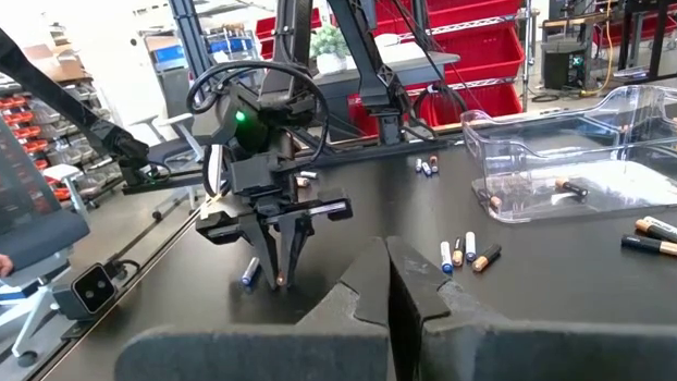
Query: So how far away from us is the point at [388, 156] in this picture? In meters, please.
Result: 0.731 m.
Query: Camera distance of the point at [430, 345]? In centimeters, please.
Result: 6.1 cm.
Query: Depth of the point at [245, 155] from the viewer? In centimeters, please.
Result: 38.6 cm.
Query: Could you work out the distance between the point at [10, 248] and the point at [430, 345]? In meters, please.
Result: 2.022 m.
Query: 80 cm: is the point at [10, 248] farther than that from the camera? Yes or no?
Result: Yes.
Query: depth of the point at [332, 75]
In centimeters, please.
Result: 92.7 cm.
